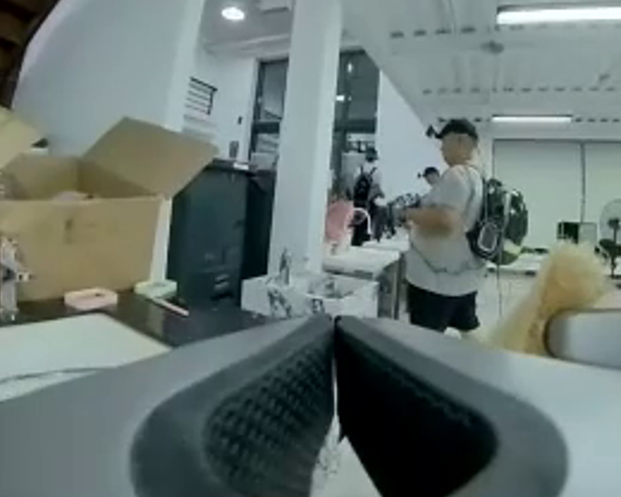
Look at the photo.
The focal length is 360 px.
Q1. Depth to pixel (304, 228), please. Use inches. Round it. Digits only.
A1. 75

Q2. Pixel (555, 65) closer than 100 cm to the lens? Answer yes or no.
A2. No.

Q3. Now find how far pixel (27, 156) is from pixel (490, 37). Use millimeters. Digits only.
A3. 3452

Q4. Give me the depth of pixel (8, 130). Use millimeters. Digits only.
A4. 725

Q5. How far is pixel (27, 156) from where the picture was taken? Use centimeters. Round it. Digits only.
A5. 105

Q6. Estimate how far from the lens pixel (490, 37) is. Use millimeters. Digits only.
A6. 2638

